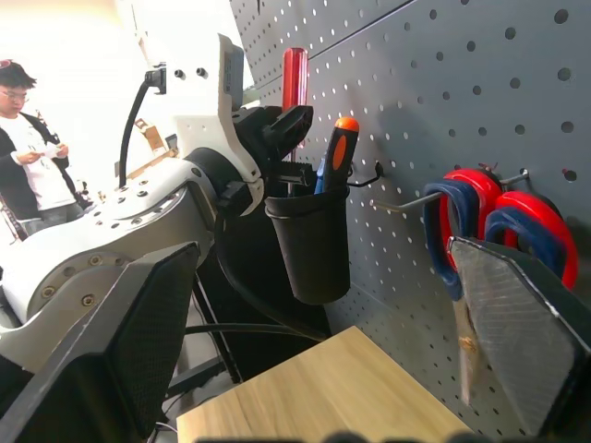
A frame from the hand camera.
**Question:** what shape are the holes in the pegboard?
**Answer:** The pegboard holes are round.

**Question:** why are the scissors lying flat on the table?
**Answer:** They aren't on the table, they're hanging from a hook on the pegboard.

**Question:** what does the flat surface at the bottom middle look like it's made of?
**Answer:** It looks like light-coloured wood.

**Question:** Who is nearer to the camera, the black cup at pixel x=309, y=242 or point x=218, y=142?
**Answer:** point x=218, y=142

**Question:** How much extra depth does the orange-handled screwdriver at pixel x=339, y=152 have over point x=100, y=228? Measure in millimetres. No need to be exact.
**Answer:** 122

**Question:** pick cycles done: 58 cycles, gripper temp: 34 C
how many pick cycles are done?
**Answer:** 58 cycles

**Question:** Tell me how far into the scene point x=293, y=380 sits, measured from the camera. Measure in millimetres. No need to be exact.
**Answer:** 496

